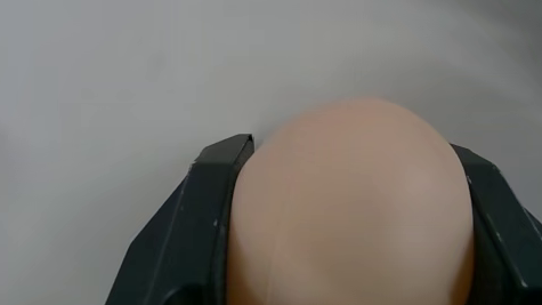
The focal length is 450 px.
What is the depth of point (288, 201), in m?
0.06
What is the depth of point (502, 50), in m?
0.12
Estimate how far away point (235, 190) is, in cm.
7.0
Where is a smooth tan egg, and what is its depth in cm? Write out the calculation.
Position in the image: (349, 275)
Edge pixels: (229, 247), (471, 247)
Apparent size = 471 - 229 = 242 px
Real size ≈ 3.4 cm
Distance from the camera = focal length * real size / apparent size = 450 * 3.4 / 242 = 6.3 cm
